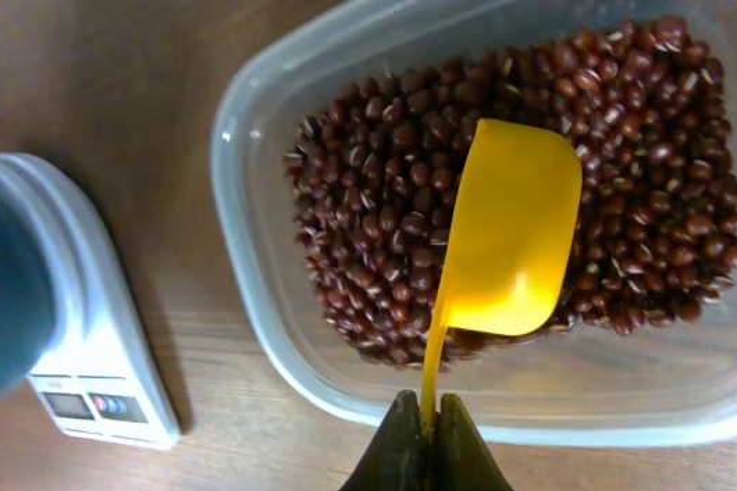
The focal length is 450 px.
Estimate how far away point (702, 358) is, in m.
0.16
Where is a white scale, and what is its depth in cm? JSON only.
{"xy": [93, 377], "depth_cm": 32.2}
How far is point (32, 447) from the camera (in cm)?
45.9
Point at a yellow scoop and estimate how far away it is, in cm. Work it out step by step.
Position in the image: (519, 187)
Opposite edges: (442, 274), (557, 298)
Apparent span = sqrt((557 - 442)**2 + (298 - 274)**2) = 117 px
Actual span ~ 3.0 cm
Distance from the camera = focal length * actual span / apparent span = 450 * 3.0 / 117 = 11.5 cm
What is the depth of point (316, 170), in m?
0.15
